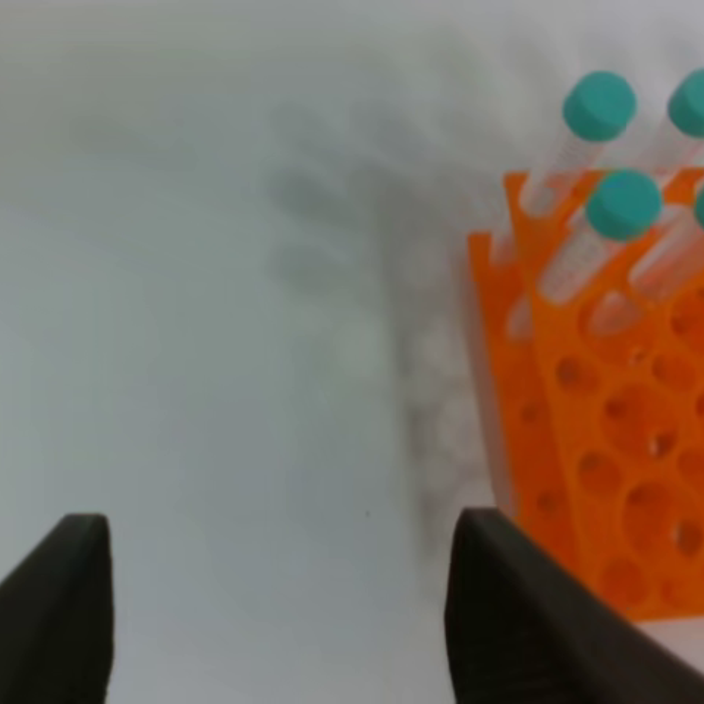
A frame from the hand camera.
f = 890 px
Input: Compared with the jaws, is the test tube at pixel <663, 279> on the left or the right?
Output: right
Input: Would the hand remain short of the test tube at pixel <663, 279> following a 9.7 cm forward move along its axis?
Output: yes
